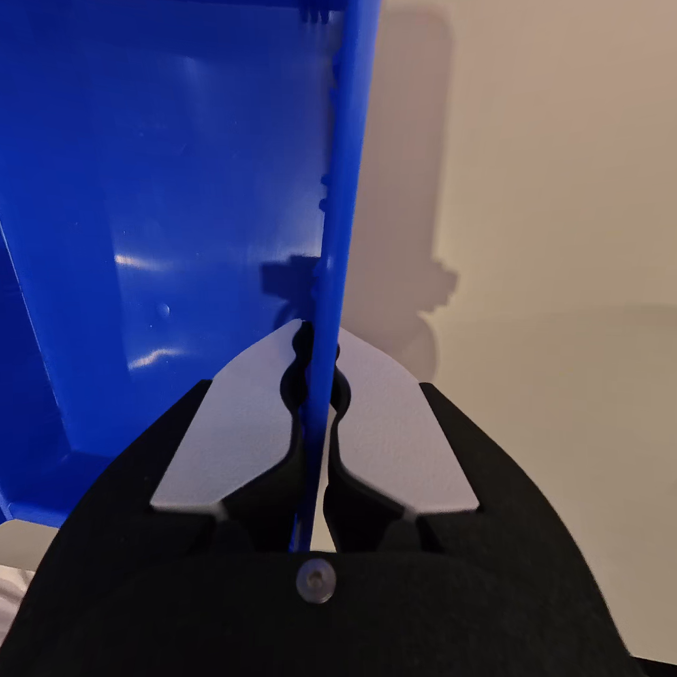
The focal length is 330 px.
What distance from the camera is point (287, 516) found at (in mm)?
74

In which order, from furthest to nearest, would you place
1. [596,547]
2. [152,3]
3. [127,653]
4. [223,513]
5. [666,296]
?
[596,547] > [666,296] > [152,3] > [223,513] > [127,653]

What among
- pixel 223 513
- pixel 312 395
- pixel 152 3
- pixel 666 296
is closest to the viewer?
pixel 223 513

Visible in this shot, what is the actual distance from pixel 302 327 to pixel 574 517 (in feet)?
0.740

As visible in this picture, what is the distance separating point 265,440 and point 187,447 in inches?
0.69

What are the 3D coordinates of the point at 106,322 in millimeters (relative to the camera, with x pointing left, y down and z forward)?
(140, -9, 189)

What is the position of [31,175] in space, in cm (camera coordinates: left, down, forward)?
(15.6, -8.2, 16.1)

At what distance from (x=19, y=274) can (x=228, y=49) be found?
16.9 centimetres

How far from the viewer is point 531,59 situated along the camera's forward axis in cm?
13.2

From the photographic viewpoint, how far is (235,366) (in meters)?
0.097

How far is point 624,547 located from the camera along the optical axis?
0.723 feet

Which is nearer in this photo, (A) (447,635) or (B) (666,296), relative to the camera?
(A) (447,635)

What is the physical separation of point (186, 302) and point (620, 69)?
210 millimetres

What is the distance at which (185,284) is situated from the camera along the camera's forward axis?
17.6cm

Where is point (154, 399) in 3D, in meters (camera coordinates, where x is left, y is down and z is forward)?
(0.123, 0.041, 0.209)

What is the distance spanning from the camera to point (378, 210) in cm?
15.7

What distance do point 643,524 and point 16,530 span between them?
20.54 inches

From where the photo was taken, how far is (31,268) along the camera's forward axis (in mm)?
179

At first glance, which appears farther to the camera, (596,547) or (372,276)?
(596,547)

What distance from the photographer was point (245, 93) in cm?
14.1

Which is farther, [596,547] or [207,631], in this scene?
[596,547]

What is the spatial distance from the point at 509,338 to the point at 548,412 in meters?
0.052

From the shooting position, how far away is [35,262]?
7.00 inches
